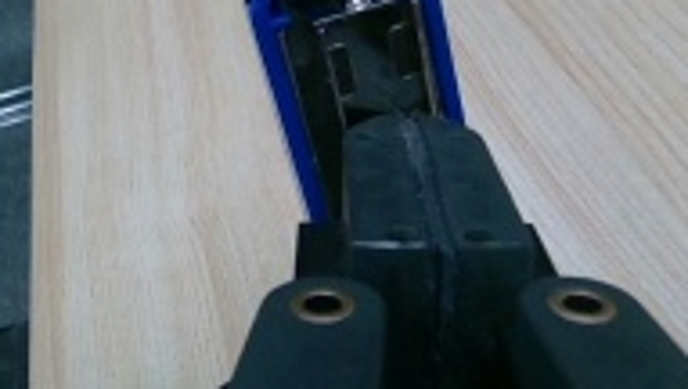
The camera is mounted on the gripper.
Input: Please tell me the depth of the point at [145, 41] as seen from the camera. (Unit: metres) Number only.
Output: 0.306
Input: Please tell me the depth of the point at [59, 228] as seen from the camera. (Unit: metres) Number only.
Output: 0.248
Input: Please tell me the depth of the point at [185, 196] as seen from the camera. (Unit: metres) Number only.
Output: 0.249
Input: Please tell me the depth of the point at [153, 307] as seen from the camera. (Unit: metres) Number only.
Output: 0.223
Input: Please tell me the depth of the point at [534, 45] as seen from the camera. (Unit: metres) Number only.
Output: 0.272
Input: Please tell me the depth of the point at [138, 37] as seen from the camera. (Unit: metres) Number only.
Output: 0.310
